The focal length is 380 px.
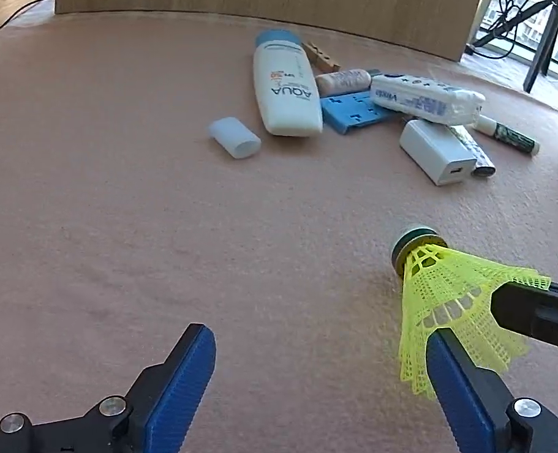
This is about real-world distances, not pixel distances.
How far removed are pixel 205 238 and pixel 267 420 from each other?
3.60 inches

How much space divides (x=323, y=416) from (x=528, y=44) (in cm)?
74.2

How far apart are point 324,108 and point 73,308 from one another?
211mm

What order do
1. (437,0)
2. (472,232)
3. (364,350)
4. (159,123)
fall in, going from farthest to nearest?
1. (437,0)
2. (159,123)
3. (472,232)
4. (364,350)

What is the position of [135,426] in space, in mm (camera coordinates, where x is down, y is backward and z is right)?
(43, -69, -32)

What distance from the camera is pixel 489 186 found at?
0.819 feet

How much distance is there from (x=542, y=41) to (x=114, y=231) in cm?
59.1

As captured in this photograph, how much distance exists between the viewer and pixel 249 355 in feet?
0.484

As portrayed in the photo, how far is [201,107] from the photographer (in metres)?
0.258

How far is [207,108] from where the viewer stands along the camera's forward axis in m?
0.258

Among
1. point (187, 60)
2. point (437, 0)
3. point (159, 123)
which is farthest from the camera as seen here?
point (437, 0)

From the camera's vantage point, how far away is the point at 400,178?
0.236 meters

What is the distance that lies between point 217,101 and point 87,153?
4.06 inches

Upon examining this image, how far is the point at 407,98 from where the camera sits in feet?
0.826

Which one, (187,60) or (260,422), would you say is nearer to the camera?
(260,422)

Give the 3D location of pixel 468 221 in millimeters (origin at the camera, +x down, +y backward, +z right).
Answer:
(-3, -220, 121)

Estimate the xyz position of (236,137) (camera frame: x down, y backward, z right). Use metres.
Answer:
(-0.053, -0.222, -0.026)

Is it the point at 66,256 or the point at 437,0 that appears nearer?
the point at 66,256

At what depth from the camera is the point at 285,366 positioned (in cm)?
14.6

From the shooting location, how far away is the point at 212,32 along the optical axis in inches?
14.08

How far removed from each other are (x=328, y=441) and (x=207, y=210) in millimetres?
126

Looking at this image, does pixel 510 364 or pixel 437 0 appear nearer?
pixel 510 364

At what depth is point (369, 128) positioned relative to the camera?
0.271m
